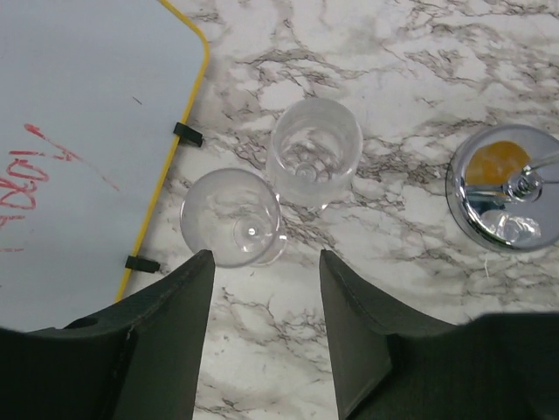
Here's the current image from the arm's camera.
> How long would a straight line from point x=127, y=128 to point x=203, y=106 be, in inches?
4.1 inches
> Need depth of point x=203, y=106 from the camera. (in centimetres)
40.7 centimetres
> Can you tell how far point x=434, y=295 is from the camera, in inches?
15.0 inches
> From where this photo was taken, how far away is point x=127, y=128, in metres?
0.334 metres
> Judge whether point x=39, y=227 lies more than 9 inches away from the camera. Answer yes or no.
yes
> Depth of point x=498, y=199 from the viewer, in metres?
0.372 metres
